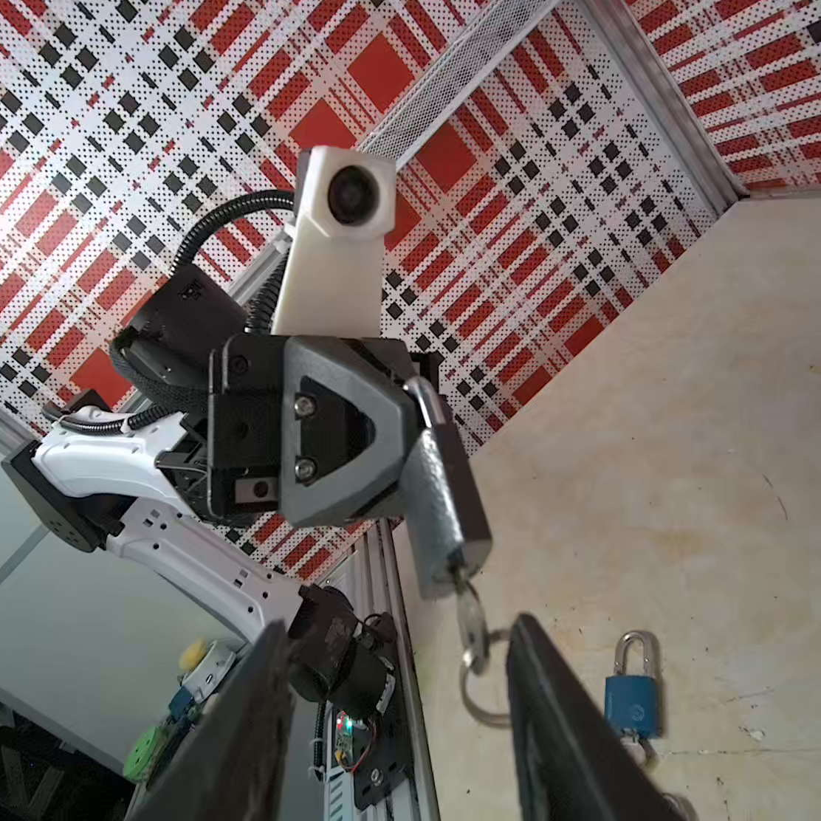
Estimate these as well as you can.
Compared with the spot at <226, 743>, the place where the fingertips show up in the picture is higher.
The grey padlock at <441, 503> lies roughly 3.1 cm from the fingertips.
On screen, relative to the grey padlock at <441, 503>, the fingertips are lower.
